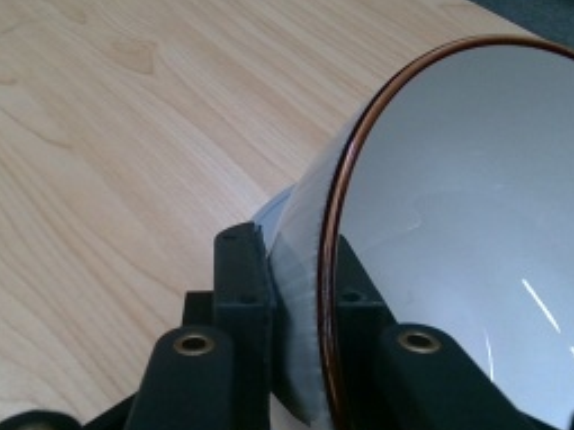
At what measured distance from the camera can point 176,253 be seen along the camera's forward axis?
205mm

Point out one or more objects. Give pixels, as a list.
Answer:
- white bowl (523, 253)

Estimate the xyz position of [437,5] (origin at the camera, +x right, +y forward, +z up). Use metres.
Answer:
(0.091, 0.314, 0.128)

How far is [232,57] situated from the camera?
279mm

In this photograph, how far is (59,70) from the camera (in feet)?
0.877

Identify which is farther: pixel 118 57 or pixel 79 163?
pixel 118 57

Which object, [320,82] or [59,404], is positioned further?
[320,82]

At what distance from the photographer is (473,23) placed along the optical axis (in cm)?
30.5

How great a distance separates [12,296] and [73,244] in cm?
3.2

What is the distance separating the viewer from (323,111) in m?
0.258

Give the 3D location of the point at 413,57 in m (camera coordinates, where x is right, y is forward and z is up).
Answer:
(0.069, 0.285, 0.088)

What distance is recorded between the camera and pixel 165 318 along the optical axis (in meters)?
0.188

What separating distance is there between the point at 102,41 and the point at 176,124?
8.5 centimetres

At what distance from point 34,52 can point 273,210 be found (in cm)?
18.0

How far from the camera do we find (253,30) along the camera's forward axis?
29.4 centimetres

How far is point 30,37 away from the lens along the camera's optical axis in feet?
0.928

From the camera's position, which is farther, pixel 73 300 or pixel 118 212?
pixel 118 212

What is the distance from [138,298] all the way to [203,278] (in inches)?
1.09
